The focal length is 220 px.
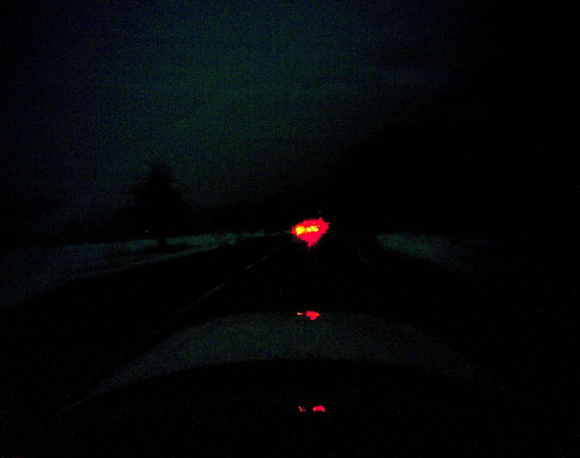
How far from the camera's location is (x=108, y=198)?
786 cm

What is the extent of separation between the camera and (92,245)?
7.62 m

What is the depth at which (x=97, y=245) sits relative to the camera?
7716 mm

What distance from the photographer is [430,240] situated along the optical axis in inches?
642

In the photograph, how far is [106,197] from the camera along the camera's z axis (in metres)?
7.80

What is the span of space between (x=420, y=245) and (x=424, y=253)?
174 cm

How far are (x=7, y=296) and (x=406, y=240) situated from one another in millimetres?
20474

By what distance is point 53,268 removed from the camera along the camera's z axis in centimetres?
885

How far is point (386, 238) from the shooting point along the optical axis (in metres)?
24.0

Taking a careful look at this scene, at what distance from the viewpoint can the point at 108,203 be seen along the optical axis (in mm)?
7901

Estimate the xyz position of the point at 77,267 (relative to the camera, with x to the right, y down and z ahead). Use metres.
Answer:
(-9.08, 1.65, 9.10)

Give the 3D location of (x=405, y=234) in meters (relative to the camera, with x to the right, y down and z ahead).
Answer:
(12.21, 0.77, 23.86)

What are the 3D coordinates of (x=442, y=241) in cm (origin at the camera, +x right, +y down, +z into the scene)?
(966, 89, 1409)

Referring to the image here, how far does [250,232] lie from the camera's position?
34.3 meters
